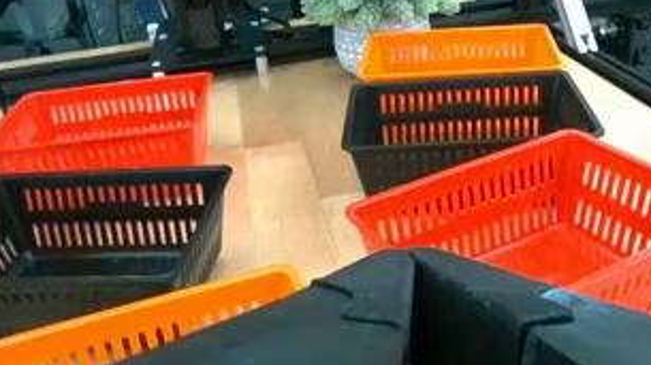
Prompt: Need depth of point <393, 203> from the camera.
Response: 35.0 cm

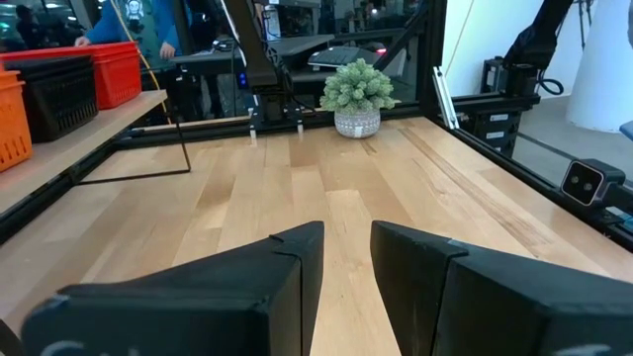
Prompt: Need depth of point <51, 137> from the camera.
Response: 28.5 cm

